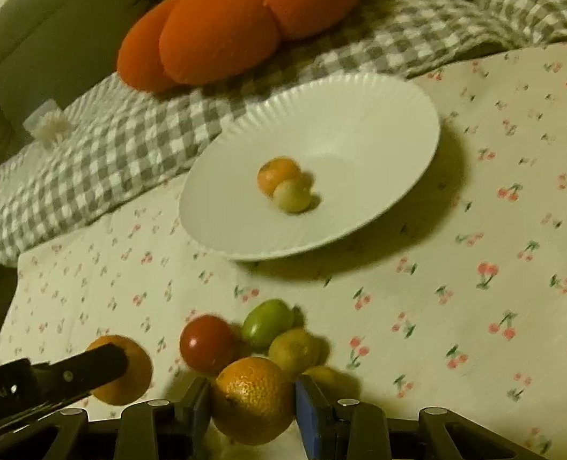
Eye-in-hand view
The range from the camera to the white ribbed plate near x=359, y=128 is 32.6 cm.
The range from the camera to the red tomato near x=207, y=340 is 22.7 cm.
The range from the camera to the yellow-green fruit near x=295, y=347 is 20.7 cm.
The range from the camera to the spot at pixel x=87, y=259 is 42.0 cm.
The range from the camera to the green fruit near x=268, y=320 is 22.8 cm.
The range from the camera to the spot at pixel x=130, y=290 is 34.2 cm.
